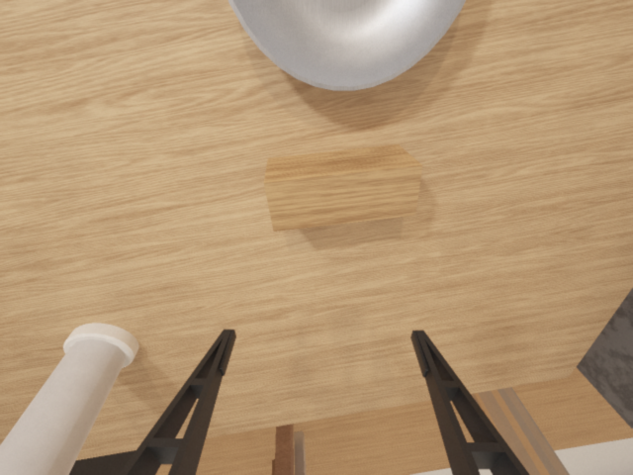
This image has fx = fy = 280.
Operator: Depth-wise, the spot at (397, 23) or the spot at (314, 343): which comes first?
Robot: The spot at (397, 23).
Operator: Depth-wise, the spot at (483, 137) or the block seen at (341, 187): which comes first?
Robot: The block seen at (341, 187).
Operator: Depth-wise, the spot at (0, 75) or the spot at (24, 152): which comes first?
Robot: The spot at (0, 75).
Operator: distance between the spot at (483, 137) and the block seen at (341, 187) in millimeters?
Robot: 173mm.
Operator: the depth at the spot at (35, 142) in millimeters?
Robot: 257mm.
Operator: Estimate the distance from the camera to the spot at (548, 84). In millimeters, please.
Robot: 269mm.
